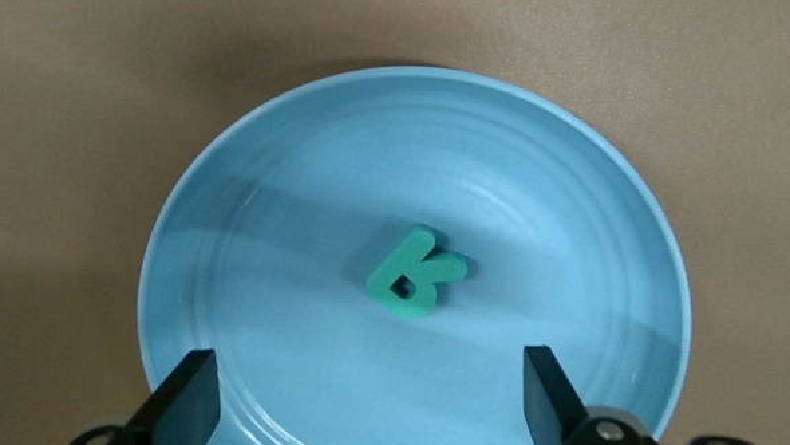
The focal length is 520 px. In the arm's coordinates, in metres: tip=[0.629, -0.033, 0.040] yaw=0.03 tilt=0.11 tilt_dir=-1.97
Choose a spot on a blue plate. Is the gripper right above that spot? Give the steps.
Blue plate: pixel (344, 392)
Where the gripper would land: (380, 306)
Error right in the image: about -0.015 m
Error up in the image: about -0.043 m
Image right, in the arm's axes = (cos(yaw), sin(yaw)) = (cos(0.03), sin(0.03)) = (1.000, 0.030)
Image up, in the arm's axes = (-sin(yaw), cos(yaw)) = (-0.030, 1.000)
Move = error right * image right + error up * image up = -0.015 * (1.000, 0.030) + (-0.043) * (-0.030, 1.000) = (-0.014, -0.043) m
Goal = tip + move = (0.629, -0.033) + (-0.014, -0.043) = (0.615, -0.076) m
Length of the move = sqrt((-0.014)^2 + (-0.043)^2) = 0.045 m
Lined up (within 0.02 m)? 0.045 >= 0.02, so no
